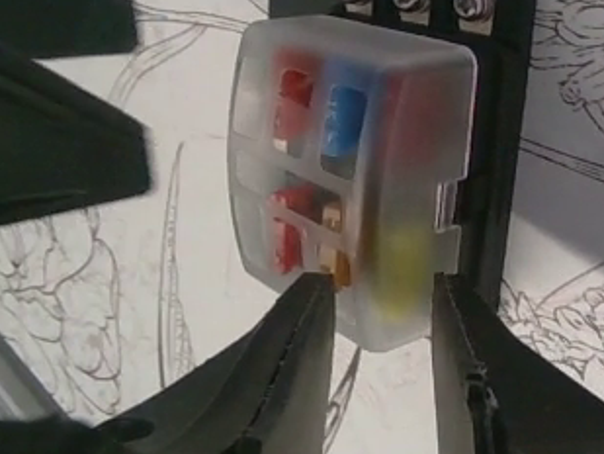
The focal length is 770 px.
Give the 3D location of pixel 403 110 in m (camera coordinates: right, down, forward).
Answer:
(0.018, -0.021, 0.135)

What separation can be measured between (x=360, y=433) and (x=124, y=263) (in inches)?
4.30

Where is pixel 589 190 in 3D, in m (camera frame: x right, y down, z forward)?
(0.058, -0.007, 0.150)

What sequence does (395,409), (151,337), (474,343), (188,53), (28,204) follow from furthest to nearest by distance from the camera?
(151,337) > (188,53) > (395,409) > (28,204) > (474,343)

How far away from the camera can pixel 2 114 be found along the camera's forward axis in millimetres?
130

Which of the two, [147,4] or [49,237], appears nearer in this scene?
[147,4]

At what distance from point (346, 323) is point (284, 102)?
0.046 metres

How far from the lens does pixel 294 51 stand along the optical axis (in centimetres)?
15.1

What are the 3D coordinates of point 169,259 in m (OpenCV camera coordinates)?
(-0.043, 0.010, 0.258)

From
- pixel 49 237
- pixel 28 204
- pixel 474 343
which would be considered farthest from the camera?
pixel 49 237

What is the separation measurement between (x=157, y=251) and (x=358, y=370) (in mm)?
87

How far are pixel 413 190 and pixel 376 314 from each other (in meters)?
0.025

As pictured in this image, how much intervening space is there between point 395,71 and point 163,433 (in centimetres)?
8.1

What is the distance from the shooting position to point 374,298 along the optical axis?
0.481ft

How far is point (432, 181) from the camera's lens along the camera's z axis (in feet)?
0.477

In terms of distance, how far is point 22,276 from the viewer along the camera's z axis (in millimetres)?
335

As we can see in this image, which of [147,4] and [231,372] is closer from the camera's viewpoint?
[231,372]

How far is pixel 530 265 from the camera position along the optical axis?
16.4 centimetres

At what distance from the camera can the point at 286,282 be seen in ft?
0.536

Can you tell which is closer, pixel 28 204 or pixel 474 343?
pixel 474 343

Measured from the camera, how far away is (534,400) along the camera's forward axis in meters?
0.084

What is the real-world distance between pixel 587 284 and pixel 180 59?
134mm

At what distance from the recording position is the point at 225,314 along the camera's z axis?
0.245m
